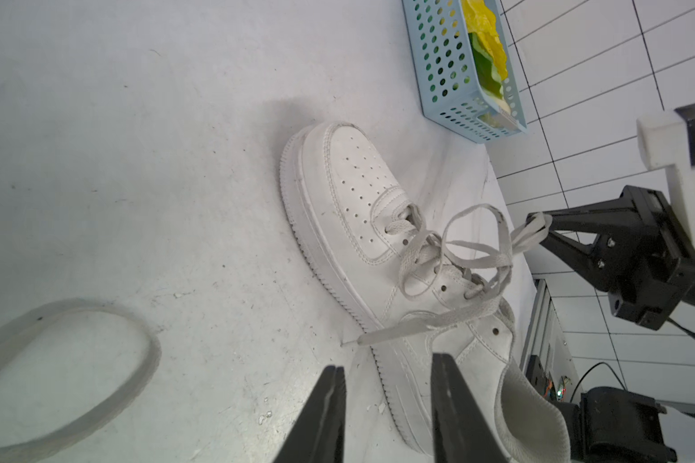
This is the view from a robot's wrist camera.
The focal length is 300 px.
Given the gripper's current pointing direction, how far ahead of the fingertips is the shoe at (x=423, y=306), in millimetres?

88 millimetres

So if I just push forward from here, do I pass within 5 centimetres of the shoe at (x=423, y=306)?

no

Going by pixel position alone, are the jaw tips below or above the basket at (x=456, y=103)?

below

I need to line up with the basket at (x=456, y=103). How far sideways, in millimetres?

106 millimetres right

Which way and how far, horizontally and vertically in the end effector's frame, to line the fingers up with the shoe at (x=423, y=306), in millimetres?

35 millimetres right, 59 millimetres down

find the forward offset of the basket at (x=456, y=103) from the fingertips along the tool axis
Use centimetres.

32.6 centimetres

